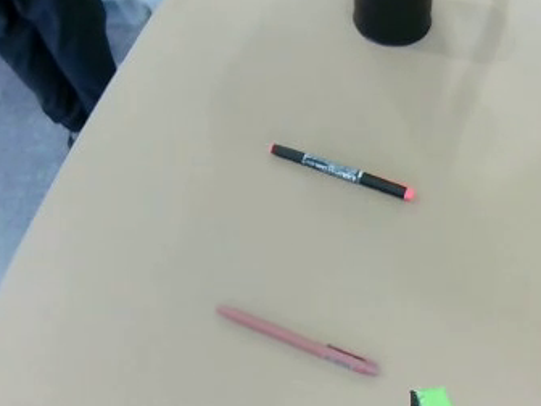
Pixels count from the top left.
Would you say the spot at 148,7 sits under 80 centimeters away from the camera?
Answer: No.
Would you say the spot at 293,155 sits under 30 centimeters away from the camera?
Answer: No.
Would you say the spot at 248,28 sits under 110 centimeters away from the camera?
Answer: Yes.
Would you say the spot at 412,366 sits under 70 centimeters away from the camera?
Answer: Yes.
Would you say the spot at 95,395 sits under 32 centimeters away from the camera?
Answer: No.
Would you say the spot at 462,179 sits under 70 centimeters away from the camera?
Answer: Yes.
